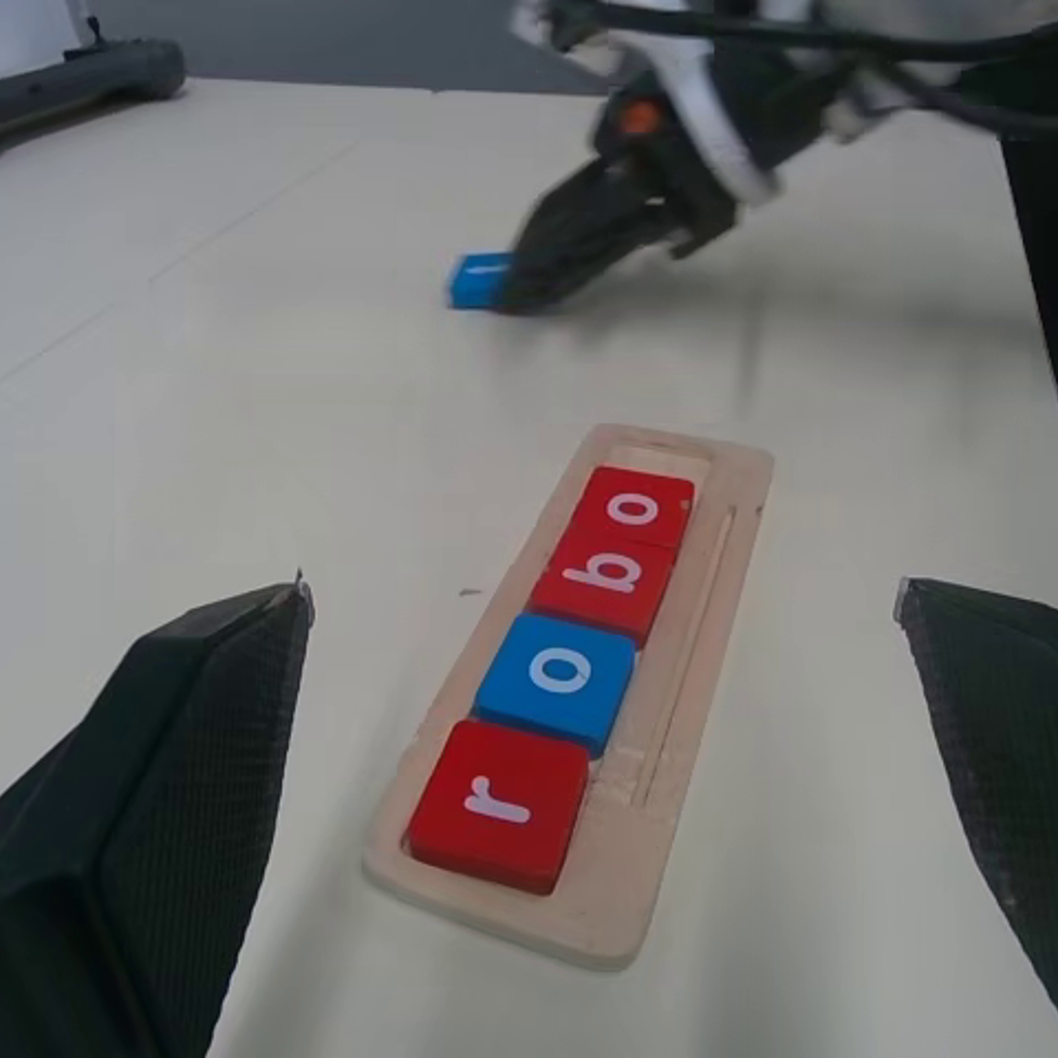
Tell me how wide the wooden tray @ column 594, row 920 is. Measured across, the wooden tray @ column 594, row 920 comes to 5.9 centimeters.
